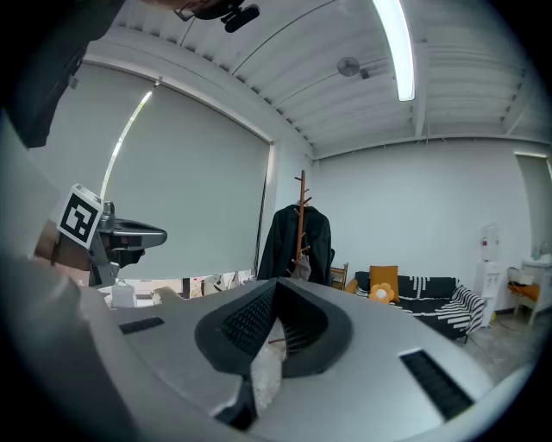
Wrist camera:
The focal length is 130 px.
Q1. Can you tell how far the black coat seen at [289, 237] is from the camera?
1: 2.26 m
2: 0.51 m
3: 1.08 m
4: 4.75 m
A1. 3

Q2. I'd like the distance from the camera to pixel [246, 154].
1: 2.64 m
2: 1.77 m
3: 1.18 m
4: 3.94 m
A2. 2

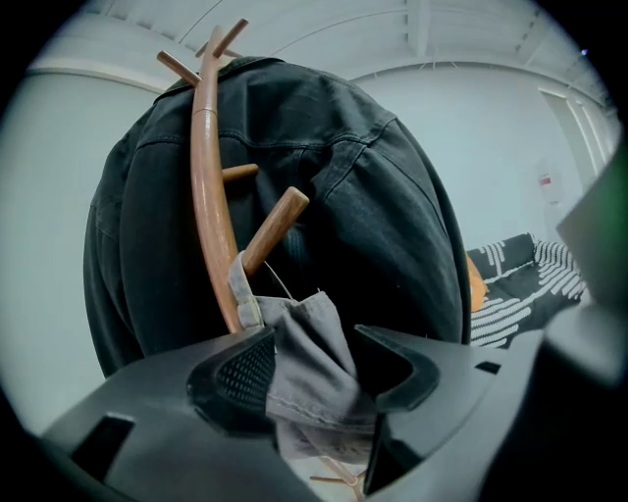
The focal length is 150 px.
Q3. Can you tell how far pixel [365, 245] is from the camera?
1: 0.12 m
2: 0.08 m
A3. 1

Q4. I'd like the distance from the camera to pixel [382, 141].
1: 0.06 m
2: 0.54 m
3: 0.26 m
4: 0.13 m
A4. 4

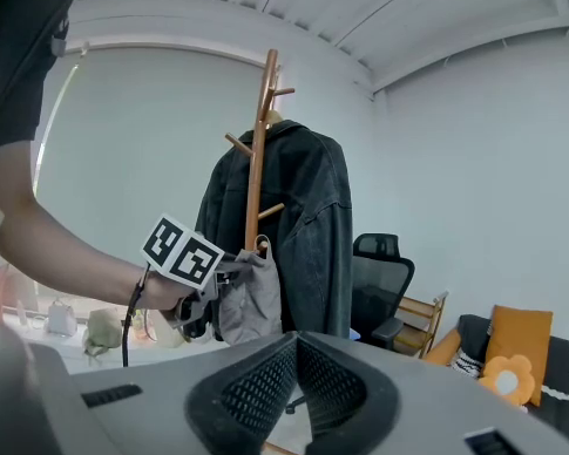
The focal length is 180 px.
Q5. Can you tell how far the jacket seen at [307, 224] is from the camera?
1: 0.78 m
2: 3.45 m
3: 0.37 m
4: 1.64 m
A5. 3

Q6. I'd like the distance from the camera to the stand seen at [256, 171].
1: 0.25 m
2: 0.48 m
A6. 2

